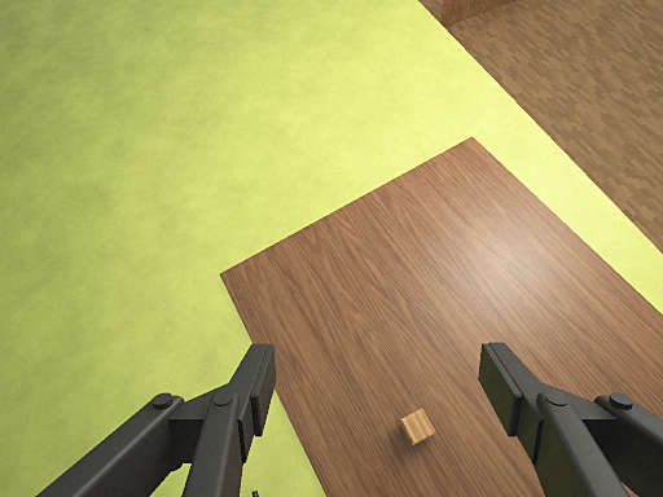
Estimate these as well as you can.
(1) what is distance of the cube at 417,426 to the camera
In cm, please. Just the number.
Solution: 35.8
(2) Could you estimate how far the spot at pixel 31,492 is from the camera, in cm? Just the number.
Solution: 38.8
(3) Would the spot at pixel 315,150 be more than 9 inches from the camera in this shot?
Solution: Yep
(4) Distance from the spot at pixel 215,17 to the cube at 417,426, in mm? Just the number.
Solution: 745
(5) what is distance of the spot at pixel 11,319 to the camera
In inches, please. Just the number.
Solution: 18.8
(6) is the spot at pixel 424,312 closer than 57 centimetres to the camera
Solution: Yep
